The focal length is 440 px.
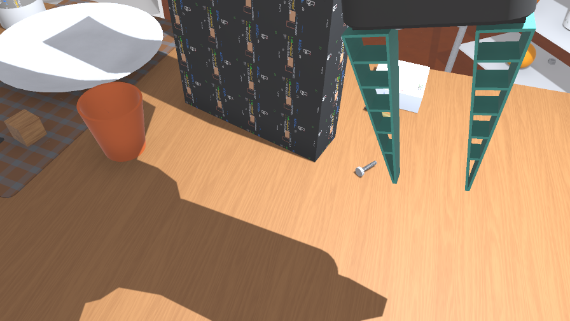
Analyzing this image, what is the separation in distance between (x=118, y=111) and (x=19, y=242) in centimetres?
18.7

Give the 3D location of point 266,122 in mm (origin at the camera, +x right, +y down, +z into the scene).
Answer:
(-24, -48, 554)

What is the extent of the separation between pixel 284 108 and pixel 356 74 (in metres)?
0.235

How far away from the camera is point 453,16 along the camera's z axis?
9.22 inches

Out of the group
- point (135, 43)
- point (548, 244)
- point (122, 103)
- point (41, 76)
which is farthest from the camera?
point (135, 43)

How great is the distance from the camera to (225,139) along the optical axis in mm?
576

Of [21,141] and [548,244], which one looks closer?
[548,244]

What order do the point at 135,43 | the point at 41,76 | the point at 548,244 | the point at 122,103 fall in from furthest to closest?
the point at 135,43 > the point at 41,76 > the point at 122,103 > the point at 548,244

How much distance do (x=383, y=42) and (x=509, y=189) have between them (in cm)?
201.1

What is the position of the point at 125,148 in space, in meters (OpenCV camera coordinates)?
(-0.191, -0.015, 0.524)

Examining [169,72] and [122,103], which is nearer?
[122,103]

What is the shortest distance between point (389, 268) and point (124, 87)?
0.371 m

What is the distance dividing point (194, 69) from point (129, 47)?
8.17 inches

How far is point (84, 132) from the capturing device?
1.893 feet

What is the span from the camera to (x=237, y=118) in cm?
58.0

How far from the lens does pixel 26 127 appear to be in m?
0.540

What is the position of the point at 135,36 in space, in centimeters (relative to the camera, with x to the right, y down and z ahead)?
(-24.7, -20.5, 72.3)

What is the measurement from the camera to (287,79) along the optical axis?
488 millimetres

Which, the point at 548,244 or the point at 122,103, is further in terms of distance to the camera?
the point at 122,103

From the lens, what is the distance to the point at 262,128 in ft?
1.856

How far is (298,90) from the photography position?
489 mm

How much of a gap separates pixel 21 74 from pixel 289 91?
1.369ft

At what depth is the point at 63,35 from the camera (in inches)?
28.63
